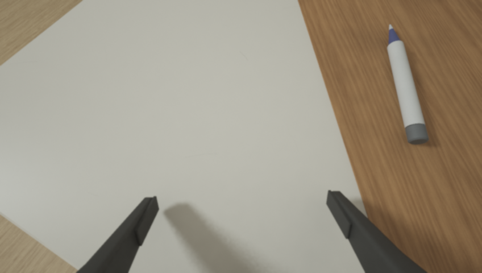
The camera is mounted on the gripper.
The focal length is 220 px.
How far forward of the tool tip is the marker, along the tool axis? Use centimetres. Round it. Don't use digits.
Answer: six centimetres
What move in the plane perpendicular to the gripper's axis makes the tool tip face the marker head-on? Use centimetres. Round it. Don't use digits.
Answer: right thirteen centimetres, up six centimetres
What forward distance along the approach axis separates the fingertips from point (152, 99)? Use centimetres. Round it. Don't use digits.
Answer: seven centimetres
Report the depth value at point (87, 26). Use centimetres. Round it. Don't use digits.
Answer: twenty-two centimetres
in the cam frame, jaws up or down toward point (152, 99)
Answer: up
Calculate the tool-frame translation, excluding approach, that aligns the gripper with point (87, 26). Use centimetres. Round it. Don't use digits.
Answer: left fifteen centimetres, up eleven centimetres
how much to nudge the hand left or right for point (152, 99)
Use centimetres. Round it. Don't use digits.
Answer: left seven centimetres
